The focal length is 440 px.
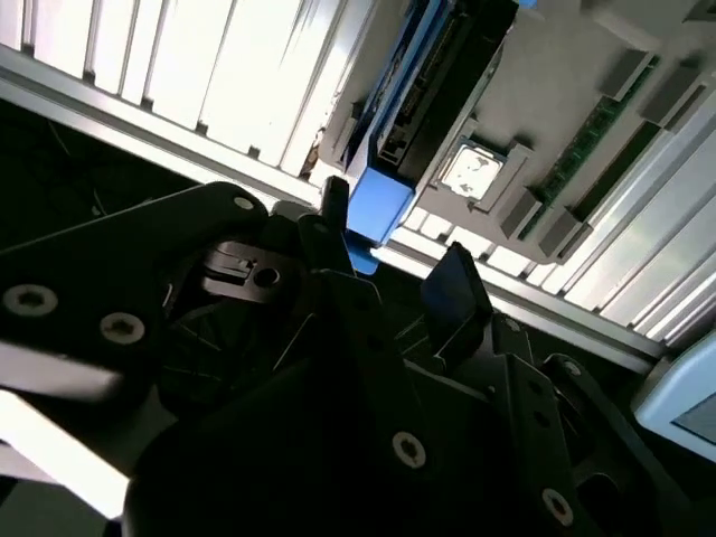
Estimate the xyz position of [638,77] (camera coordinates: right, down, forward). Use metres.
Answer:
(0.171, -0.115, 0.266)

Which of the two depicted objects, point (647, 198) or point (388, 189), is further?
point (647, 198)

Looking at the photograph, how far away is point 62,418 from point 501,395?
0.077 m

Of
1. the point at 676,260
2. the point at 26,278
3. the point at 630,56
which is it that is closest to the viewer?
the point at 26,278

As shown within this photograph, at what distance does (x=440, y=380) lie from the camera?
0.092 m

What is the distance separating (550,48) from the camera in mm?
276

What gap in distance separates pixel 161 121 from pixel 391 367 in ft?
0.983

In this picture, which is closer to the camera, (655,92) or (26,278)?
(26,278)

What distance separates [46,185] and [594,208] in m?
1.388

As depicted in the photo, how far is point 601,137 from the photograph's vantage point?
0.277 m

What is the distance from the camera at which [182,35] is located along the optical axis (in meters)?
0.283

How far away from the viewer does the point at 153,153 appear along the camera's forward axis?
1.058ft

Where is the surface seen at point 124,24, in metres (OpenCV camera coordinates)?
(-0.149, -0.156, 0.281)

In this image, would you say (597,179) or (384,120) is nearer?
(384,120)

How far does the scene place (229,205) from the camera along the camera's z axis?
0.105 meters

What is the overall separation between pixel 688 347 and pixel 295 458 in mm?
463

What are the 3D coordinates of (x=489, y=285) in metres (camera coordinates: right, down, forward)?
(0.114, 0.017, 0.381)

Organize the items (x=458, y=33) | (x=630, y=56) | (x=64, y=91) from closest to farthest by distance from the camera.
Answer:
(x=458, y=33) < (x=630, y=56) < (x=64, y=91)

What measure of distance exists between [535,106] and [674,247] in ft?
0.576

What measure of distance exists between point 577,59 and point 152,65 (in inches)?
10.94

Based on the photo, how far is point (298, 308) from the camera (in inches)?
4.10

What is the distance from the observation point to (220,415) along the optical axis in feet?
0.217

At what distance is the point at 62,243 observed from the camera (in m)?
0.074
